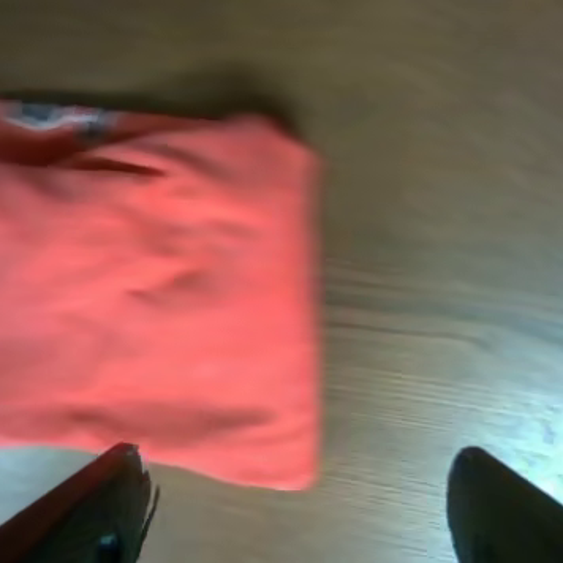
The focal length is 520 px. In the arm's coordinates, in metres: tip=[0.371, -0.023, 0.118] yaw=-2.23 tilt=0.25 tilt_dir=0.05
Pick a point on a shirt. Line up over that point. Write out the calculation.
Shirt: pixel (48, 317)
Where the gripper would land: (347, 296)
Error right in the image ≈ -0.131 m
Error up in the image ≈ -0.013 m
Image right, in the arm's axes = (cos(yaw), sin(yaw)) = (cos(-2.23), sin(-2.23)) = (-0.612, -0.790)
Image up, in the arm's axes = (-sin(yaw), cos(yaw)) = (0.790, -0.612)
Move = error right × image right + error up × image up = -0.131 × (-0.612, -0.790) + (-0.013) × (0.790, -0.612) = (0.070, 0.111) m
New position = tip + move = (0.371, -0.023) + (0.070, 0.111) = (0.441, 0.088) m
Length of the move = √(0.070² + 0.111²) = 0.131 m
Already lined up (within 0.02 m)? 0.131 ≥ 0.02, so no
